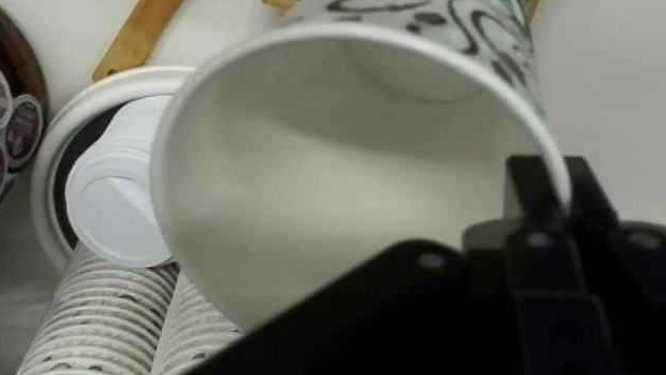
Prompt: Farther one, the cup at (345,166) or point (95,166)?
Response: point (95,166)

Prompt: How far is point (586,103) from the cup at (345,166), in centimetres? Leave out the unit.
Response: 42.2

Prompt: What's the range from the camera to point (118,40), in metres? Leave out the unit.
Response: 0.555

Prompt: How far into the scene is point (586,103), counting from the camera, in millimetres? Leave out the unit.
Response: 592

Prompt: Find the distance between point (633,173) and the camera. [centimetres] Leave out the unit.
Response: 62.3

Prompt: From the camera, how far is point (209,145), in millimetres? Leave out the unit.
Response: 184

